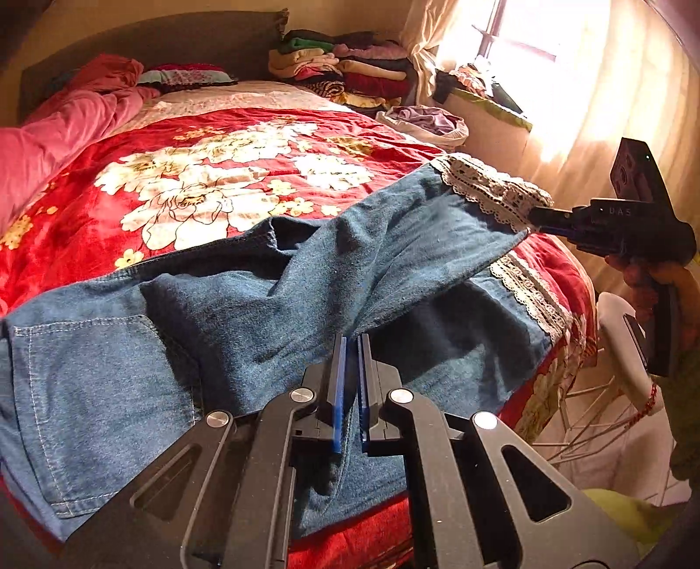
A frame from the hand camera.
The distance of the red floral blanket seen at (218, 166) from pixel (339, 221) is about 20.8 cm.
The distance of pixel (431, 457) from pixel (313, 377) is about 5.1 cm.
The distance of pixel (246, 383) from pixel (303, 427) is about 5.2 cm.
